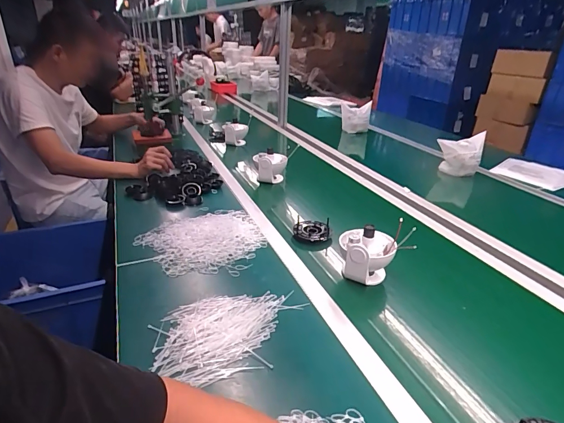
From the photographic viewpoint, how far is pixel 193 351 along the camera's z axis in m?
0.578

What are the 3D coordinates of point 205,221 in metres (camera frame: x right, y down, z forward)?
(-0.195, 0.025, 0.925)

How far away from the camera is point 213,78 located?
268.7cm

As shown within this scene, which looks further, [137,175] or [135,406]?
[137,175]

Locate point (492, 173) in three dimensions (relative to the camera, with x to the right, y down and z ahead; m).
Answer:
(0.761, -0.138, 1.325)

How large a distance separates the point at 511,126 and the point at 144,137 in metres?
2.332

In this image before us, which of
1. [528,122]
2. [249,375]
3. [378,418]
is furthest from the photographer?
[528,122]

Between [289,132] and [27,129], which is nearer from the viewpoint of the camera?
[27,129]

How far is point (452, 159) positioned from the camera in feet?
4.312

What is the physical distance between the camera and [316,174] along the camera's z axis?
124.4 centimetres

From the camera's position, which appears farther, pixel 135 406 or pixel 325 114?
pixel 325 114

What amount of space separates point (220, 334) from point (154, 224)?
1.426 feet

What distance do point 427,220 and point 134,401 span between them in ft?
3.097

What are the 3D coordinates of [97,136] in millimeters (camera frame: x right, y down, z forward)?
(-913, -371, 1814)

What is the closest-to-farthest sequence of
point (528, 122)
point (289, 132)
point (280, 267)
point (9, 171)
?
point (280, 267), point (9, 171), point (289, 132), point (528, 122)

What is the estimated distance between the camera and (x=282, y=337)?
619 mm

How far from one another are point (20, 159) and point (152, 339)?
3.332ft

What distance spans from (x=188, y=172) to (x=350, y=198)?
547 millimetres

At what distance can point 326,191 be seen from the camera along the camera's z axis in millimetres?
1234

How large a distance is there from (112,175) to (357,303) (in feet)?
2.938

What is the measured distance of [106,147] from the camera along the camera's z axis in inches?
73.32

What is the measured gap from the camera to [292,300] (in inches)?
27.26

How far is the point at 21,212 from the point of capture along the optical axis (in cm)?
135.0
